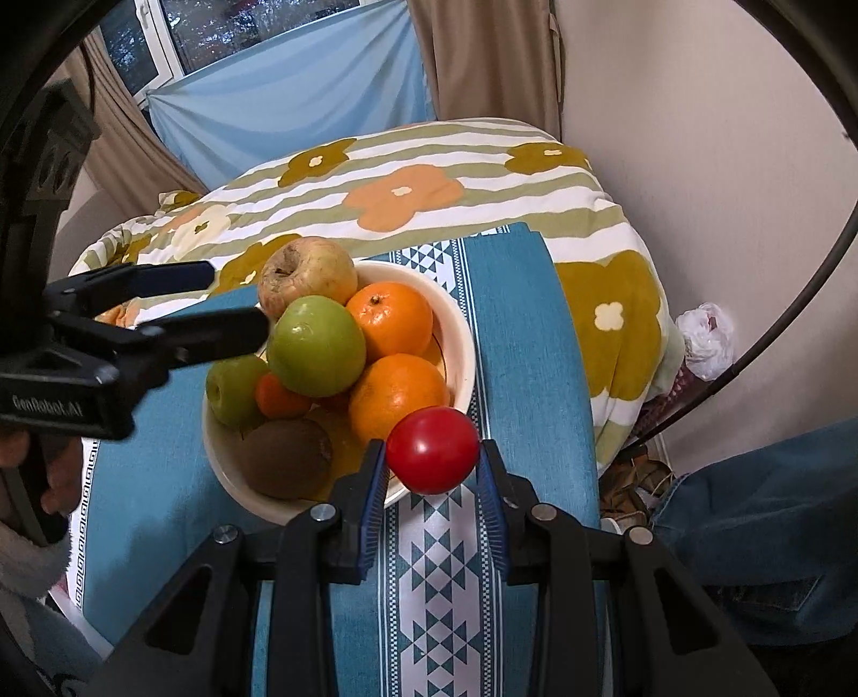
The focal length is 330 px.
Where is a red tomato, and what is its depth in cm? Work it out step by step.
Position in the image: (433, 449)
Endpoints: (401, 481), (466, 416)
Size in pixels = √((466 - 401)² + (481 - 416)²) = 92 px
Physical size ≈ 3.2 cm
Distance from the camera = focal length · physical size / size in pixels = 330 · 3.2 / 92 = 11.5 cm
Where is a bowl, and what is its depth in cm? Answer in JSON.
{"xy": [451, 330], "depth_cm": 20.9}
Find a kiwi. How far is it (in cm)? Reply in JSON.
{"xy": [287, 458], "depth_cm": 16.6}
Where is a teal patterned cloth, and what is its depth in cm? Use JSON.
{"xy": [433, 623], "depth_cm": 14.3}
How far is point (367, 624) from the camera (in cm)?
14.6
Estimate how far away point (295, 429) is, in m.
0.175
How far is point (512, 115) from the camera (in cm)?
102.1
